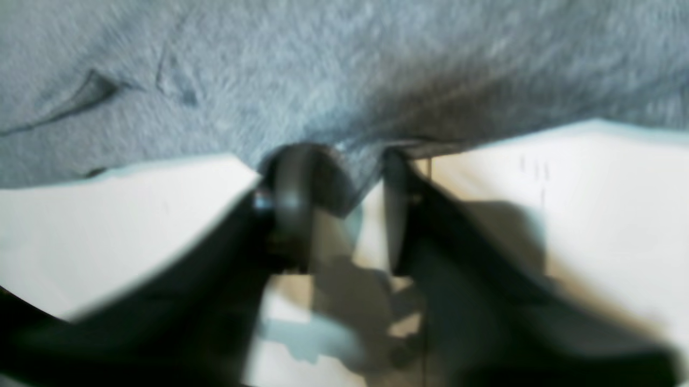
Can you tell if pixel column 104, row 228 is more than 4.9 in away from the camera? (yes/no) yes
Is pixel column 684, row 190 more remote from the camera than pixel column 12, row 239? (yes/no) no
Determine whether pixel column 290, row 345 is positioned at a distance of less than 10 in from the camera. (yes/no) yes
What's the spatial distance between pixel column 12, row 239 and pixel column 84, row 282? 3.0 in or so.
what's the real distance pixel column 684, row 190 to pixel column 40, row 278 Just about 12.9 in.
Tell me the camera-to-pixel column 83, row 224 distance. Approximately 6.6 in.
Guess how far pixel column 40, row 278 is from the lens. The depth is 7.8 in.
